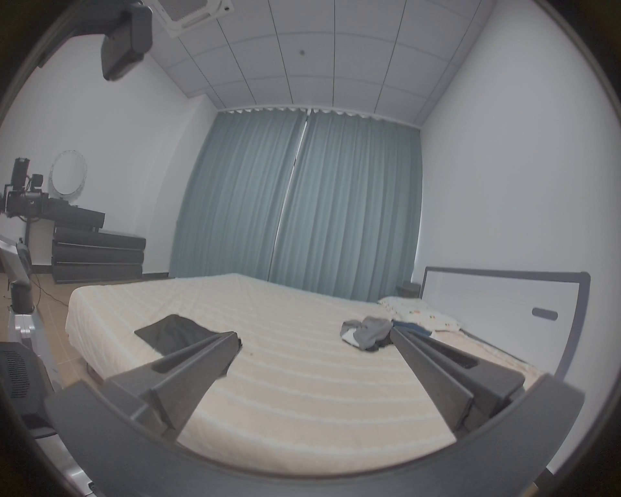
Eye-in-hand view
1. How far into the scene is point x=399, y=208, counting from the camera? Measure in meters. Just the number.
1.88
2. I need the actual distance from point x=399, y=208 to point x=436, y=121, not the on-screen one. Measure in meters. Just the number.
1.25
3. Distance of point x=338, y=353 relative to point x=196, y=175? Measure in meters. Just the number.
2.87
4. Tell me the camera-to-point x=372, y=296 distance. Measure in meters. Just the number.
1.86
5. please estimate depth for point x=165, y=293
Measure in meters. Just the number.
0.68
